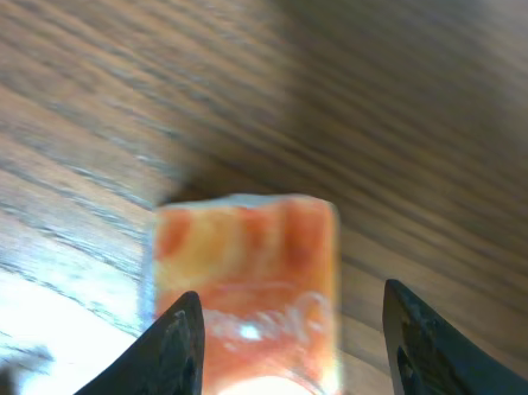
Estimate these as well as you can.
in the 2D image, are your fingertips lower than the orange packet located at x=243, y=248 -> yes
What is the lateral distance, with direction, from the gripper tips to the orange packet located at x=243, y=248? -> 0.011 m left
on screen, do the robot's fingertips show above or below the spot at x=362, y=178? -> below
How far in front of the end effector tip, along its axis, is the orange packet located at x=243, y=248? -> 0.023 m
